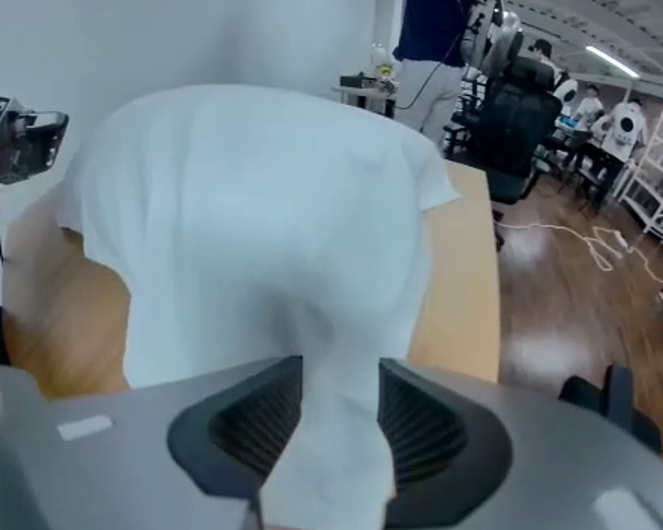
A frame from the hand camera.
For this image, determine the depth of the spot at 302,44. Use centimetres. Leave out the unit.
157.5
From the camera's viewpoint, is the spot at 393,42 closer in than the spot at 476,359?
no
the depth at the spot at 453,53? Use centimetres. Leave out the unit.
84.7
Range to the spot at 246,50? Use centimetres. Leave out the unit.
117.5
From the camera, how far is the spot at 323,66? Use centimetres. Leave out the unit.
199.9
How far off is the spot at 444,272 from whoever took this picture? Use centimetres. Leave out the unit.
27.8
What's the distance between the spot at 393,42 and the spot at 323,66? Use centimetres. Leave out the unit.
206.5
